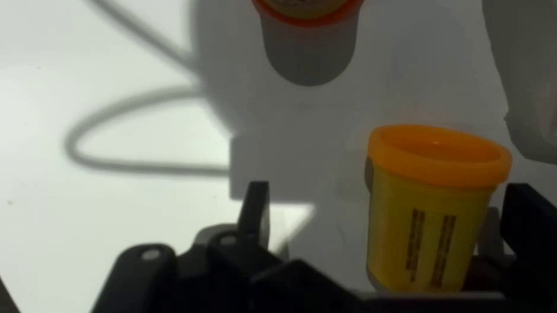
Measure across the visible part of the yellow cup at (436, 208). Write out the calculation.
Physical span ≈ 4.1 cm
Opposite edges: (370, 208), (486, 208)
Span in pixels = 486 - 370 = 116 px
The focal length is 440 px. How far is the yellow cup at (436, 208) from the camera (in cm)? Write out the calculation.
Depth = focal length · physical span / span in pixels = 440 · 4.1 / 116 = 15.6 cm
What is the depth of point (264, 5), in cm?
17.5
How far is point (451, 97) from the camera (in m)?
0.184
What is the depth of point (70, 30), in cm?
19.2
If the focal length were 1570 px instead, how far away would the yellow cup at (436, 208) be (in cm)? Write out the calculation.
Depth = focal length · physical span / span in pixels = 1570 · 4.1 / 116 = 55.5 cm
